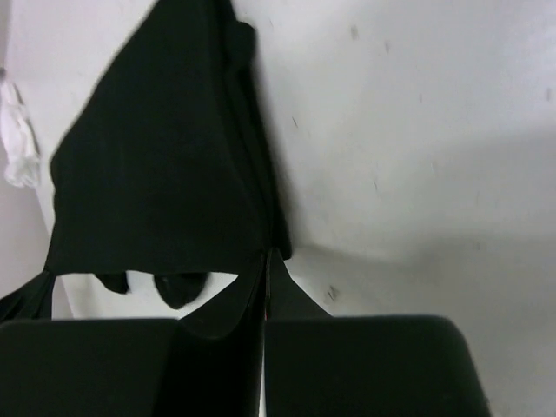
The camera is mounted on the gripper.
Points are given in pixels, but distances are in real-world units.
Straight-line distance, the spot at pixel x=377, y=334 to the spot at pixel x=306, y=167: 0.124 meters.
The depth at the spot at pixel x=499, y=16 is 0.091 meters.
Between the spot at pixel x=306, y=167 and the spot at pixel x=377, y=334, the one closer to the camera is the spot at pixel x=377, y=334.
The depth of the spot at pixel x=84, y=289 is 0.550 meters.
